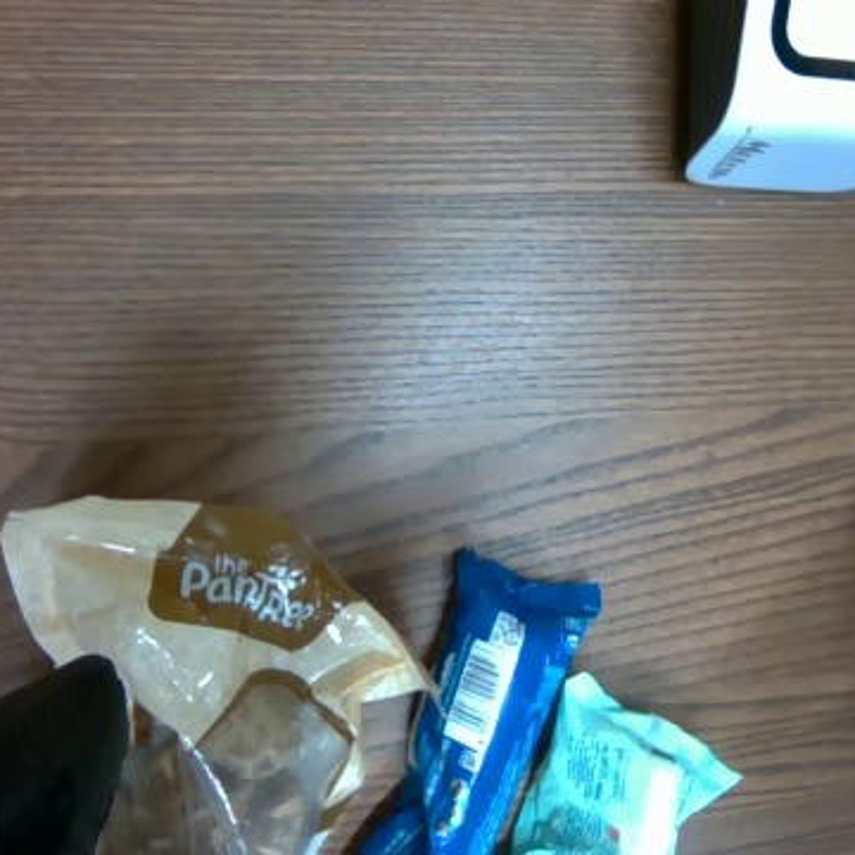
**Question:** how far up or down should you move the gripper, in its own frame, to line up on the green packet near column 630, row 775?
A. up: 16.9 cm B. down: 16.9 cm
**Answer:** B.

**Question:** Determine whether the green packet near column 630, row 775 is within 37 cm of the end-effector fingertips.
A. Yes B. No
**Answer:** A.

